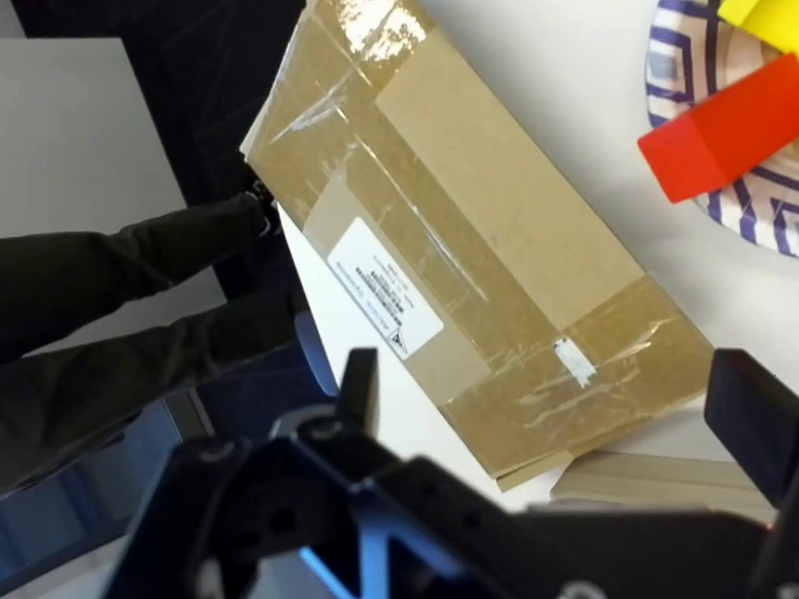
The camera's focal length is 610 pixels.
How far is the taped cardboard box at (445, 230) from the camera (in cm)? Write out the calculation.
Real span ≈ 24.9 cm
Edge pixels: (289, 47), (621, 435)
Span in the image = √((621 - 289)² + (435 - 47)²) = 511 px
Depth = focal length · real span / span in the image = 610 · 24.9 / 511 = 29.7 cm
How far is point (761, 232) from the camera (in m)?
0.24
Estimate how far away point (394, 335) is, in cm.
35.6
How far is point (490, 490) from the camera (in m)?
0.42
